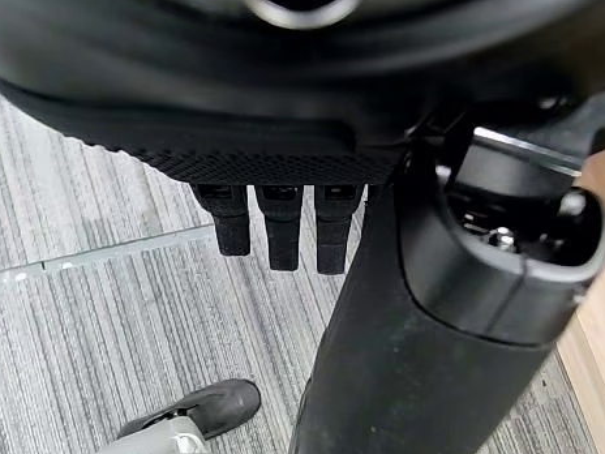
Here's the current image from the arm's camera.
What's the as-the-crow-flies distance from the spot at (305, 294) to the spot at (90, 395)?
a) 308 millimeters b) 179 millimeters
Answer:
a)
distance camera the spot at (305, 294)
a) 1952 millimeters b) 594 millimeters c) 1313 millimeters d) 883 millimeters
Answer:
b)
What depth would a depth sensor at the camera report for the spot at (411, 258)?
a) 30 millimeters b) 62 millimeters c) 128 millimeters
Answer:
b)
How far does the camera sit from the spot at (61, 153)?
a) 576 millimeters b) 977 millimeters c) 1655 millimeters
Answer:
a)
